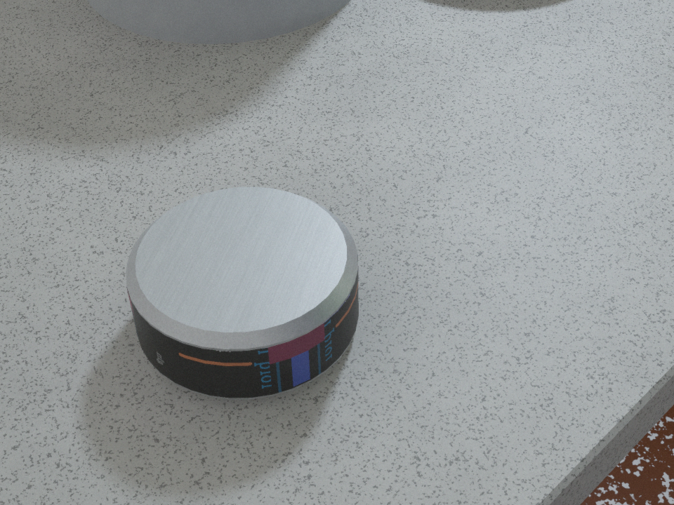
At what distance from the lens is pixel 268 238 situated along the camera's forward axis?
1.287 ft

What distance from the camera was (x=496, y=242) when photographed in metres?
0.440

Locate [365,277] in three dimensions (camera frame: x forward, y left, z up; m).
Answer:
(0.426, -0.011, -0.010)

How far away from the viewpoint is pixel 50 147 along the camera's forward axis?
492mm

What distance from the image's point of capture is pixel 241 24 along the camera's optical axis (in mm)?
548

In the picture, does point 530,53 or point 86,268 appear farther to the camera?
point 530,53

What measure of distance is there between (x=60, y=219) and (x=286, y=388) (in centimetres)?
14.2

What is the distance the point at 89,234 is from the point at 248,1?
162 millimetres

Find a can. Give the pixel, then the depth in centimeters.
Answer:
[244,292], 37.2 centimeters

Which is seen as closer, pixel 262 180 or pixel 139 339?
pixel 139 339

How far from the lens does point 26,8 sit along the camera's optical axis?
0.585m

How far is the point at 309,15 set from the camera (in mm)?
562

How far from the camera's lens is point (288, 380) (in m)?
0.375

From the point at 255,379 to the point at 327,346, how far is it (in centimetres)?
2.8

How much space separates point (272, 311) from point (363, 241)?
0.285ft

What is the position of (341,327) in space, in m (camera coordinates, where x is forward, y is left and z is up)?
(0.380, -0.002, -0.027)

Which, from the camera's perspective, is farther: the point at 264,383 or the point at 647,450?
the point at 647,450

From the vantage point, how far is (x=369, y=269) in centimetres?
42.9
